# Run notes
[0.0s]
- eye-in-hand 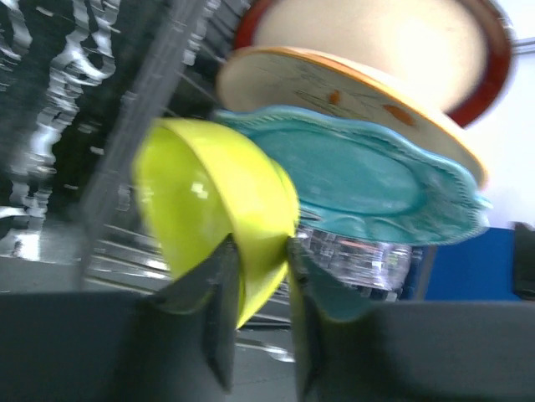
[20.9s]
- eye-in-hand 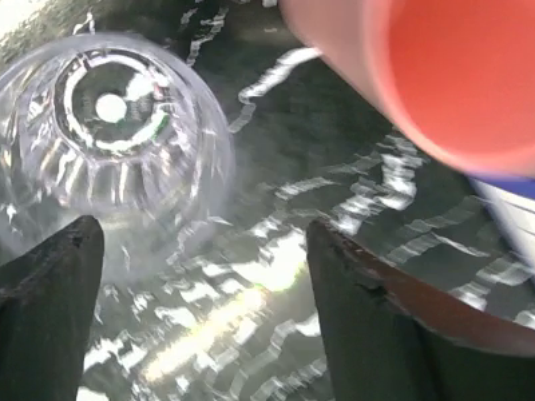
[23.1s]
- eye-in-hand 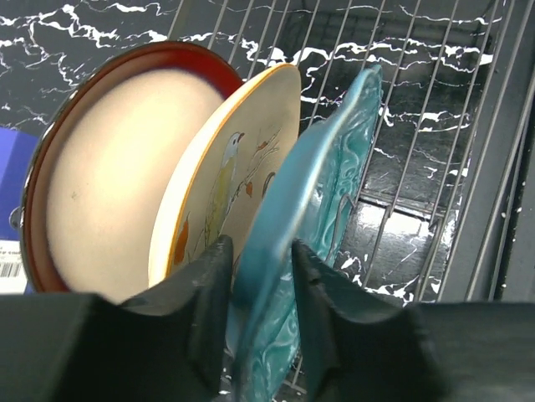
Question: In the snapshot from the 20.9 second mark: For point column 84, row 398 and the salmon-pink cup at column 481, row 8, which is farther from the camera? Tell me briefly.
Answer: Point column 84, row 398, I'd say.

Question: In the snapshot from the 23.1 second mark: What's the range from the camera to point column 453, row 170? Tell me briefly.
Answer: About 27.8 centimeters from the camera.

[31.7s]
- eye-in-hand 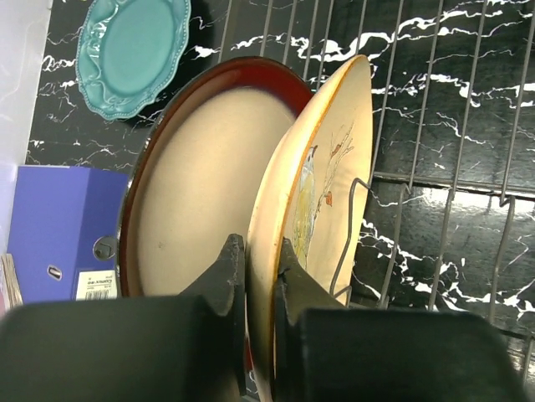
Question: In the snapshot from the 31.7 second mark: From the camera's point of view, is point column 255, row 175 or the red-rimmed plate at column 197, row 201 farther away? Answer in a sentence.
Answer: The more distant is point column 255, row 175.

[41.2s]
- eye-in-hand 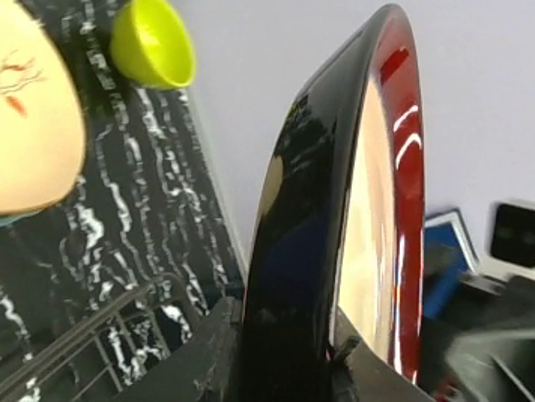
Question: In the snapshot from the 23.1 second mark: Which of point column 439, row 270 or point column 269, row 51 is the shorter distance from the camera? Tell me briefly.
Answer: Closer: point column 439, row 270

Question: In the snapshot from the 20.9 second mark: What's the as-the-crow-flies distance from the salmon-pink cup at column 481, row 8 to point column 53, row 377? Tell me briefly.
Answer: ~17.8 centimeters

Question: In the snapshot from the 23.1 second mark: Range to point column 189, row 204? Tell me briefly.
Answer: Somewhere near 12.5 centimeters.

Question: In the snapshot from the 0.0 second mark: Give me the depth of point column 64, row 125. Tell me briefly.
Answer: About 20.9 centimeters from the camera.

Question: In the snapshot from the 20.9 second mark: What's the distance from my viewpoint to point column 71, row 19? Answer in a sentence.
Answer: The depth is 22.1 centimeters.

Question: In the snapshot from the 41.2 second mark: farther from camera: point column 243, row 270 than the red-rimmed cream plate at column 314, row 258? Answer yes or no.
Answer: Yes.

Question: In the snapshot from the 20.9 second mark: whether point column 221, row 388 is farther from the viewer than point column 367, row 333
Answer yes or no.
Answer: Yes.

